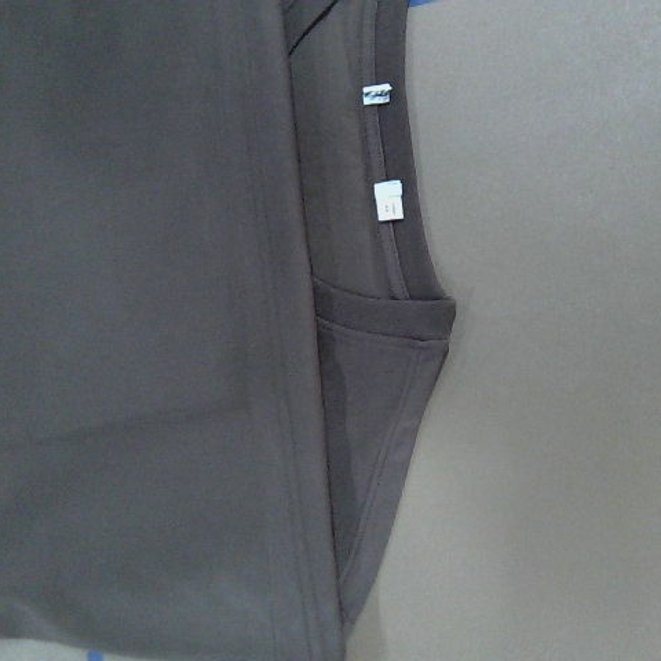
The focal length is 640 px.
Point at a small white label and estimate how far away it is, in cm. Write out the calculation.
Position in the image: (386, 192)
Opposite edges: (387, 181), (389, 220)
Span in the image = √((389 - 387)² + (220 - 181)²) = 39 px
Real span ≈ 1.9 cm
Distance from the camera = focal length · real span / span in the image = 640 · 1.9 / 39 = 31.2 cm
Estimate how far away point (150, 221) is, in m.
0.34
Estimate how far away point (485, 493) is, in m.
0.28
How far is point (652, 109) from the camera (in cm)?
27.8
